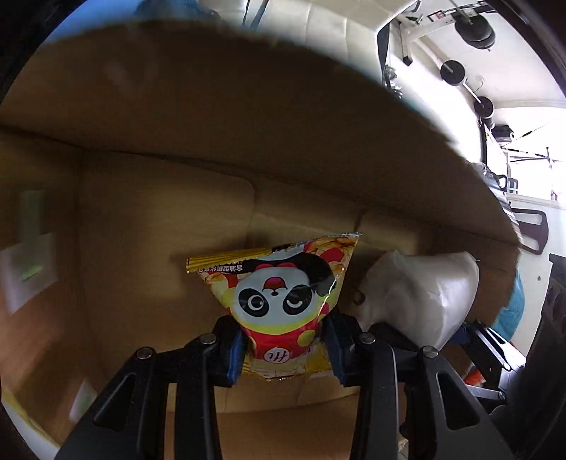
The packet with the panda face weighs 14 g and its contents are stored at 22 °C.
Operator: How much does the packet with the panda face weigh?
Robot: 14 g
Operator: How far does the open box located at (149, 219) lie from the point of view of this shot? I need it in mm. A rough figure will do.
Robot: 104 mm
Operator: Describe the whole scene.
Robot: A black gripper reaches down into an open brown box, with its fingers on either side of a colorful packet showing a cartoon panda face. A crumpled whitish item lies to the right. Beyond the box there is a bright room with various pieces of equipment.
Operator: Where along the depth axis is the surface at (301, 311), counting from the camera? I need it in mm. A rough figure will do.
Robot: 90 mm
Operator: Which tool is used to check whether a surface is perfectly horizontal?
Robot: A spirit level
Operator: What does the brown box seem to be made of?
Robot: It seems to be made of cardboard.
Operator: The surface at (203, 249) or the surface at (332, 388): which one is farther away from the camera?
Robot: the surface at (332, 388)
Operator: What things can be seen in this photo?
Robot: A shiny snack-style packet with a cartoon panda, a crumpled whitish item, a brown box, black gripper fingers and some equipment in the background.
